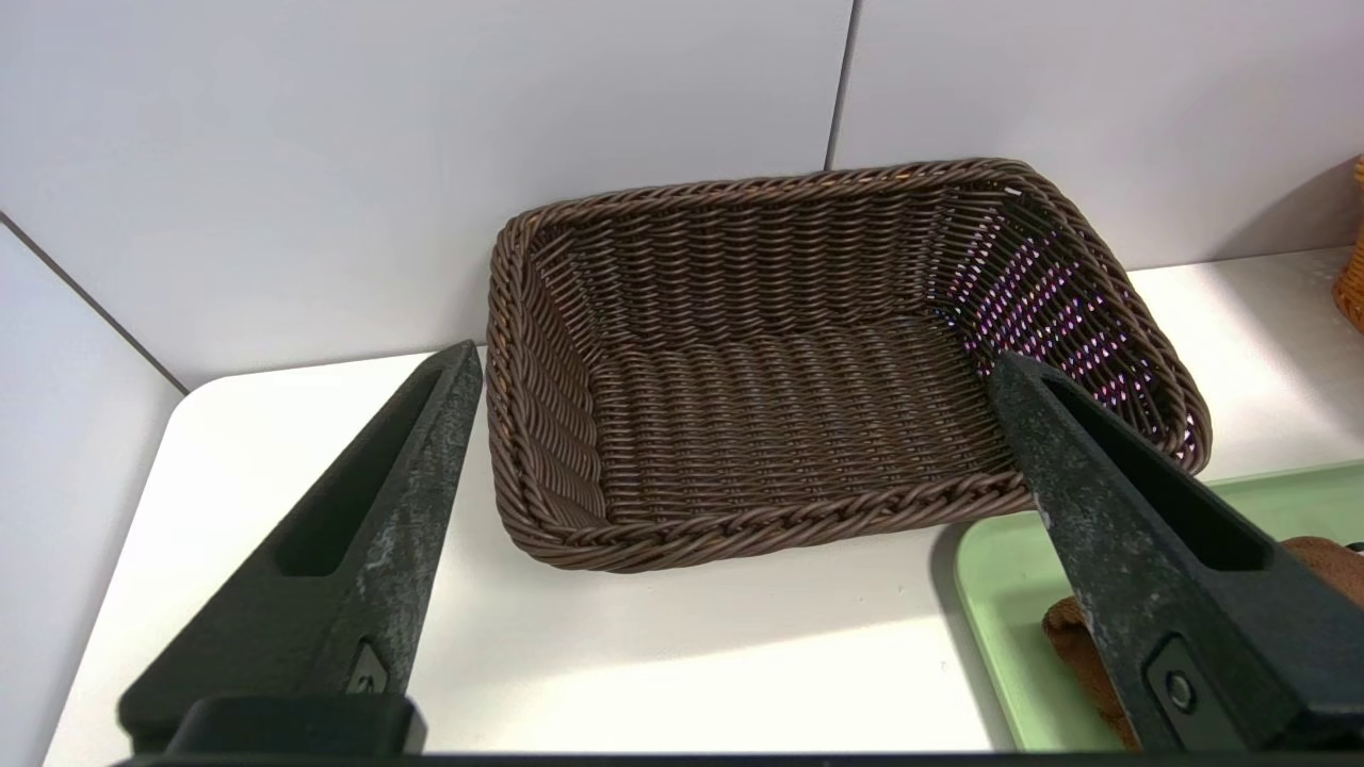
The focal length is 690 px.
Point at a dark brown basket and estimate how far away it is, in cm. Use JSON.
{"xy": [750, 328], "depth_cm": 41.9}
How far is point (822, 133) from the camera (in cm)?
34.9
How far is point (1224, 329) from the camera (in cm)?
43.6
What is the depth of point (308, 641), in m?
0.07
